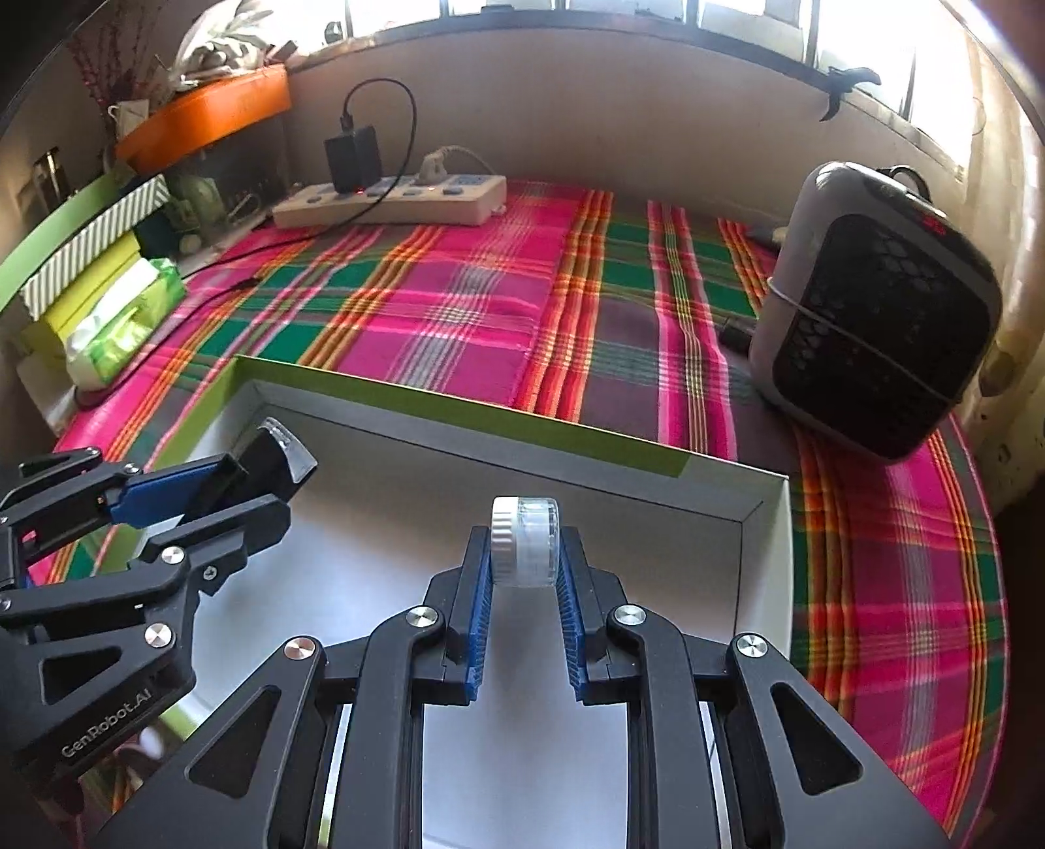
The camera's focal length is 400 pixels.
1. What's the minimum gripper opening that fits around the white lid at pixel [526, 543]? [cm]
About 1.9 cm.
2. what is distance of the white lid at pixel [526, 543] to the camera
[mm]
The white lid at pixel [526, 543] sits about 104 mm away.
